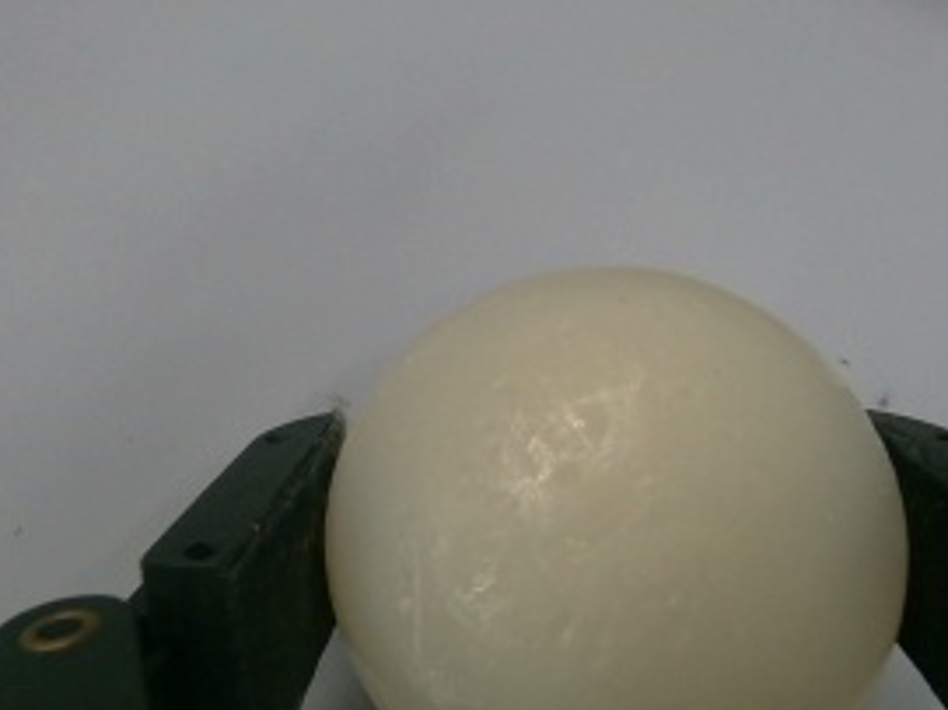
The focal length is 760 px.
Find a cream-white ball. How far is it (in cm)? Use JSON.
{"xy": [617, 543], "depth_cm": 6.8}
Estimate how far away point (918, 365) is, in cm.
13.0
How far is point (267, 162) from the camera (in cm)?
14.6
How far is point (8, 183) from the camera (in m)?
0.14
